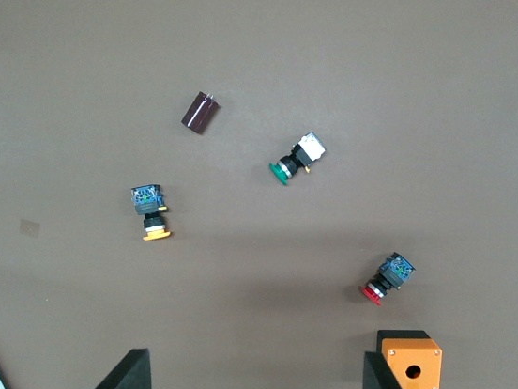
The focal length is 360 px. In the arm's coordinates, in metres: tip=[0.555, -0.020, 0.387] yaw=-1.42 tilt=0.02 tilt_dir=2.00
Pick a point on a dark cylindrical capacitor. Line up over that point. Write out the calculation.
Dark cylindrical capacitor: pixel (203, 108)
Going straight down, the gripper lands at: (279, 235)
Error right in the image ≈ -0.103 m
Error up in the image ≈ 0.182 m
Image right, in the arm's axes = (cos(yaw), sin(yaw)) = (cos(-1.42), sin(-1.42)) = (0.150, -0.989)
Image up, in the arm's axes = (-sin(yaw), cos(yaw)) = (0.989, 0.150)
Move = error right × image right + error up × image up = -0.103 × (0.150, -0.989) + 0.182 × (0.989, 0.150) = (0.165, 0.129) m
Target = tip + move = (0.555, -0.020) + (0.165, 0.129) = (0.720, 0.109) m
Length of the move = √(0.165² + 0.129²) = 0.209 m
Lined up to begin with (within 0.02 m)? 0.209 ≥ 0.02, so no
